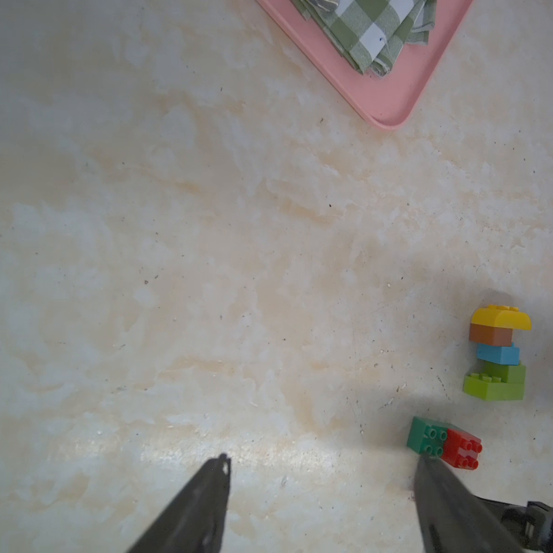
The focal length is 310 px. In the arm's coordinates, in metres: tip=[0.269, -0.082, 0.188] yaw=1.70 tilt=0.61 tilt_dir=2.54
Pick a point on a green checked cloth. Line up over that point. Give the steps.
Green checked cloth: pixel (367, 27)
Spot straight below the gripper: (224, 353)
Error right in the picture ≈ 0.118 m
Error up in the picture ≈ 0.263 m
Picture right, in the arm's axes = (cos(yaw), sin(yaw)) = (cos(1.70), sin(1.70)) = (-0.129, 0.992)
Picture up, in the arm's axes = (-sin(yaw), cos(yaw)) = (-0.992, -0.129)
Move = error right · picture right + error up · picture up = 0.118 · (-0.129, 0.992) + 0.263 · (-0.992, -0.129) = (-0.276, 0.083) m
Goal = tip + move = (0.269, -0.082) + (-0.276, 0.083) = (-0.007, 0.001) m
Length of the move = √((-0.276)² + 0.083²) = 0.288 m
Lined up before the move (within 0.02 m)? 0.288 ≥ 0.02, so no
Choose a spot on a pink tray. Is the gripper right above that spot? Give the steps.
Pink tray: pixel (382, 100)
Spot straight below the gripper: (224, 353)
Error right in the picture ≈ 0.145 m
Error up in the picture ≈ 0.217 m
Picture right, in the arm's axes = (cos(yaw), sin(yaw)) = (cos(1.70), sin(1.70)) = (-0.129, 0.992)
Picture up, in the arm's axes = (-sin(yaw), cos(yaw)) = (-0.992, -0.129)
Move = error right · picture right + error up · picture up = 0.145 · (-0.129, 0.992) + 0.217 · (-0.992, -0.129) = (-0.234, 0.116) m
Goal = tip + move = (0.269, -0.082) + (-0.234, 0.116) = (0.035, 0.034) m
Length of the move = √((-0.234)² + 0.116²) = 0.261 m
Lined up (within 0.02 m)? 0.261 ≥ 0.02, so no
